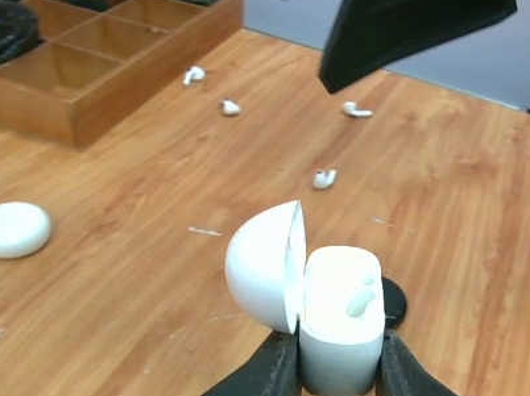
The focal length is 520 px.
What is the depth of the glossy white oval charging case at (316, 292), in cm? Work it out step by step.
Real size ≈ 4.7 cm
Endpoints: (255, 216), (376, 366)
Apparent size = √((376 − 255)² + (366 − 216)²) = 193 px
Depth = focal length × real size ÷ apparent size = 520 × 4.7 ÷ 193 = 12.7 cm
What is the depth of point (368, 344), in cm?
11.7
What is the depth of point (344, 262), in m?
0.138
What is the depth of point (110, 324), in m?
0.335
